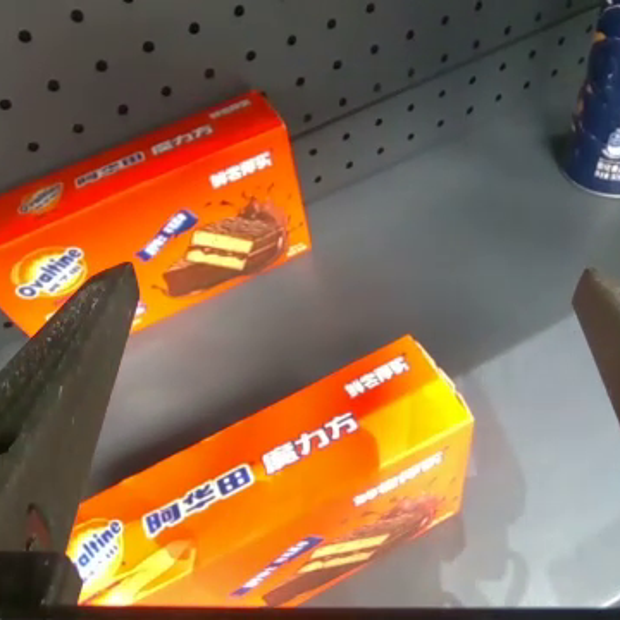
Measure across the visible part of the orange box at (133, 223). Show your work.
Physical span: about 10.5 cm
Edge pixels: (105, 153), (170, 315)
Span in pixels = sqrt((170 - 105)^2 + (315 - 153)^2) = 175 px
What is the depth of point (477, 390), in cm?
29.7
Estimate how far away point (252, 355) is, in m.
0.33
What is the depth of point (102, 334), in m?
0.10
